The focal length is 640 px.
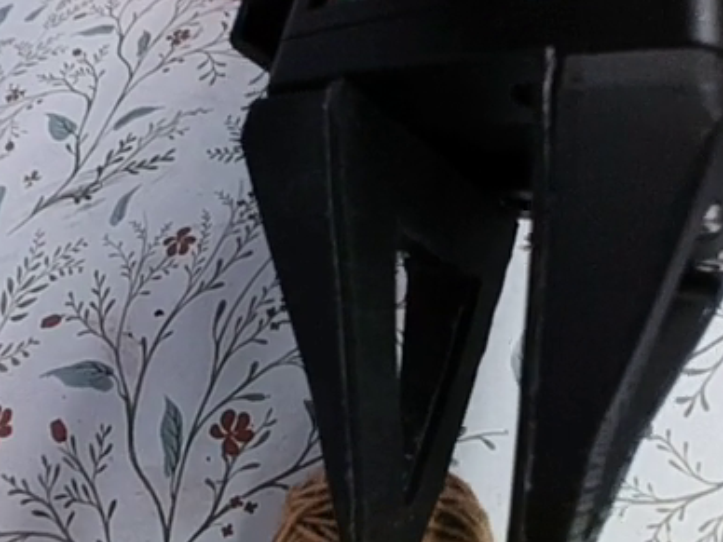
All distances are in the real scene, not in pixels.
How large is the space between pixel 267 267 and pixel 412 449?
5.69 inches

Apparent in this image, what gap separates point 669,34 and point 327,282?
0.057 metres

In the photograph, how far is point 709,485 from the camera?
7.02 inches

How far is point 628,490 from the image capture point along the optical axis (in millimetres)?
181

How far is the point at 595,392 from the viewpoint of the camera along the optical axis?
0.228 feet

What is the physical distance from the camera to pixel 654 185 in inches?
2.48

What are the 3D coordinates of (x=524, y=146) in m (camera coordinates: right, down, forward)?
(0.026, -0.020, 0.099)

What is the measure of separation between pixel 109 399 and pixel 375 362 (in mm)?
155

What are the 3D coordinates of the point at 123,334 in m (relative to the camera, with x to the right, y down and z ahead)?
(-0.090, 0.024, 0.230)

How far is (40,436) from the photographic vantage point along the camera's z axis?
206mm

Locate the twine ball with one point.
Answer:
(468,537)

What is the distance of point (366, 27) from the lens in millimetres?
89

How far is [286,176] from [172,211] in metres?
0.185

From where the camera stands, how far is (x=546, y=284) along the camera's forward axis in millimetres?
72

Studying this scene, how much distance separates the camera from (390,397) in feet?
0.319

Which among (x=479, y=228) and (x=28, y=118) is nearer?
(x=479, y=228)

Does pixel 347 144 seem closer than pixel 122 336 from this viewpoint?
Yes

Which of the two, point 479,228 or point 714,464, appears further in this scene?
point 714,464
